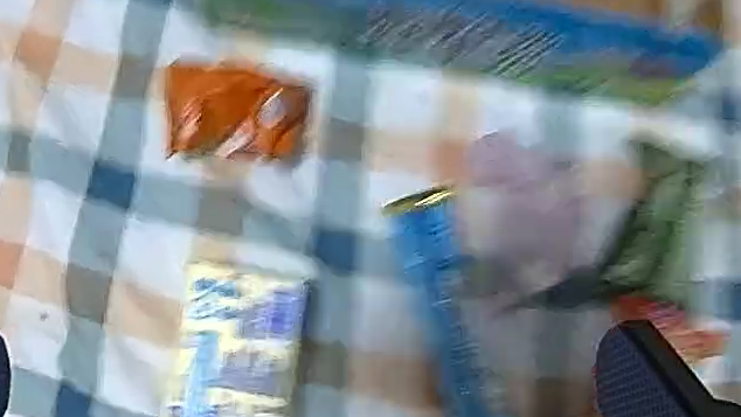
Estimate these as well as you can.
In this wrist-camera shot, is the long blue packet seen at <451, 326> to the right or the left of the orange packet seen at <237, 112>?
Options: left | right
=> right
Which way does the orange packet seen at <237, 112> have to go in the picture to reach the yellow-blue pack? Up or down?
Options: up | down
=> down
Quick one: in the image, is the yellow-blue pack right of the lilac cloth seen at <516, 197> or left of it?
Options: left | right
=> left
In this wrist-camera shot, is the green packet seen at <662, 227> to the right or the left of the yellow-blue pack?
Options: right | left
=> right
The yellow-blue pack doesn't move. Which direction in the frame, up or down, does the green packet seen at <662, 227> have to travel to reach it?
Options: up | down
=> down
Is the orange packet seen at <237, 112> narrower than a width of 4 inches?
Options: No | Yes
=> Yes
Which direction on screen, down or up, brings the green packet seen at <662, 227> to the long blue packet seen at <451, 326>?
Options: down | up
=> down
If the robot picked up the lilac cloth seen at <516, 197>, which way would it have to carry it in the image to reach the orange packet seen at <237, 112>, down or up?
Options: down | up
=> up
